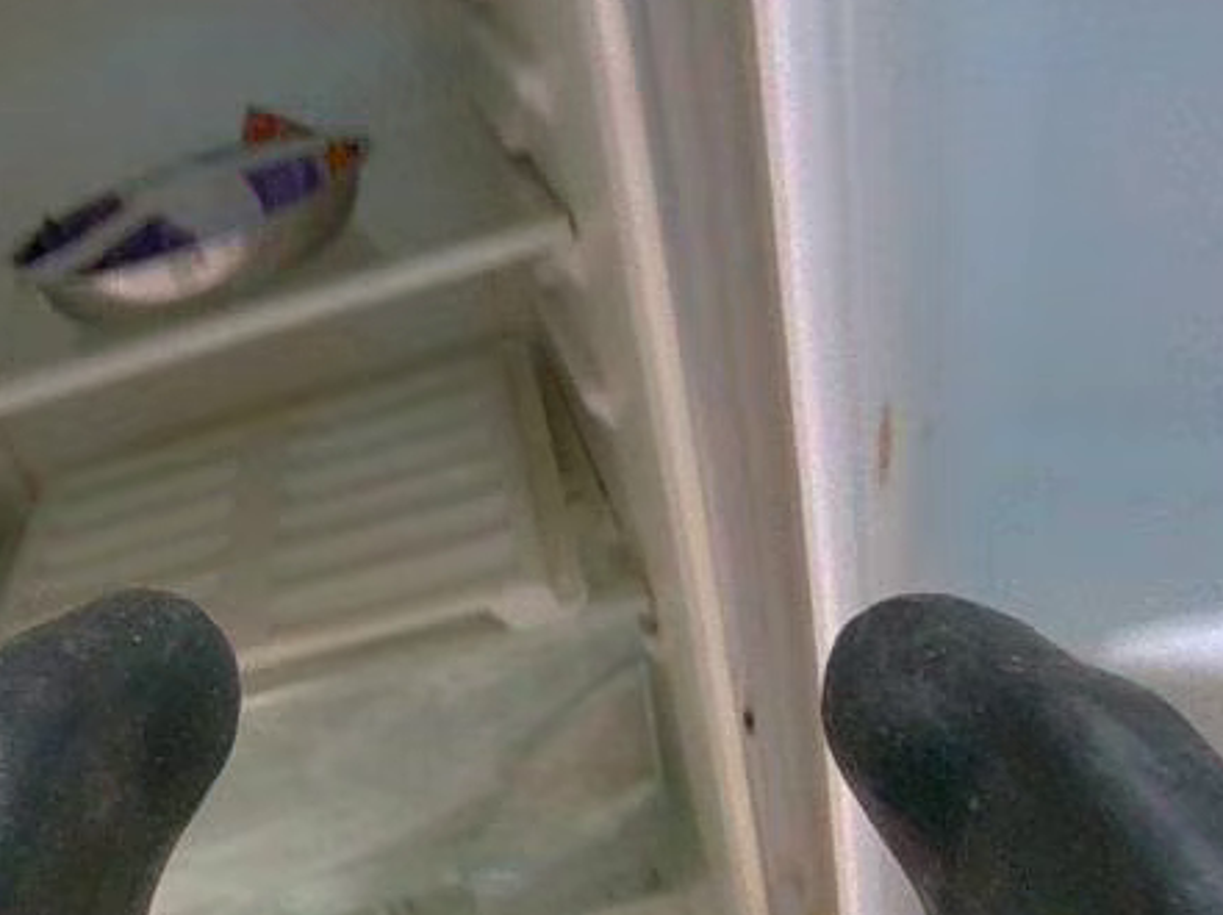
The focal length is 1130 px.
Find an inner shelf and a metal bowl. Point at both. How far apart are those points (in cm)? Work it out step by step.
Inner shelf: pixel (101, 372), depth ≈ 45.4 cm
Metal bowl: pixel (195, 217), depth ≈ 46.4 cm
Gap in the image plane ≈ 7.5 cm
Depth gap = 46.4 − 45.4 = 1.0 cm
Total distance = √(gap in the image plane² + depth gap²) = √(7.5² + 1.0²) = 7.6 cm
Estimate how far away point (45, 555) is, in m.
0.655
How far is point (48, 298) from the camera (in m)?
0.467
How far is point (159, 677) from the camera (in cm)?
8.7
